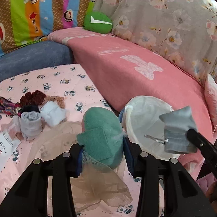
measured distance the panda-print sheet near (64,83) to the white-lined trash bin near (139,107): 300 millimetres
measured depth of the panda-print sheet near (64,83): 342 millimetres
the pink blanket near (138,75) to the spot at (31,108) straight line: 423 millimetres
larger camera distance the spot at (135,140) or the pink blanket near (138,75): the pink blanket near (138,75)
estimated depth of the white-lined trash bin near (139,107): 396 millimetres
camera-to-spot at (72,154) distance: 79 millimetres
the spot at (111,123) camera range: 108 millimetres
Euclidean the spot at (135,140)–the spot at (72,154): 197 millimetres
